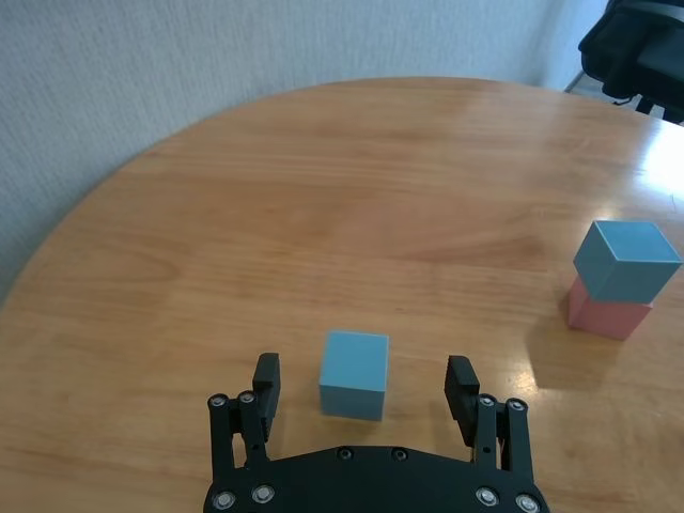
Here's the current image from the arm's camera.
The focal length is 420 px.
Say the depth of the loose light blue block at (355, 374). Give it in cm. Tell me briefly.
I'd estimate 18.9 centimetres.
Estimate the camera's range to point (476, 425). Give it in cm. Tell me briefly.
Approximately 13.9 centimetres.
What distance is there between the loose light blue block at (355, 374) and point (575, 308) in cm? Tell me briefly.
~13.7 centimetres
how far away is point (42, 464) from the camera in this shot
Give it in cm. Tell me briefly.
It's about 19.3 centimetres away.
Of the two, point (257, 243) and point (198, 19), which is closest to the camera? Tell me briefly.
The nearer one is point (257, 243).
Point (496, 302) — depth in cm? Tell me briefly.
I'd estimate 25.5 centimetres.
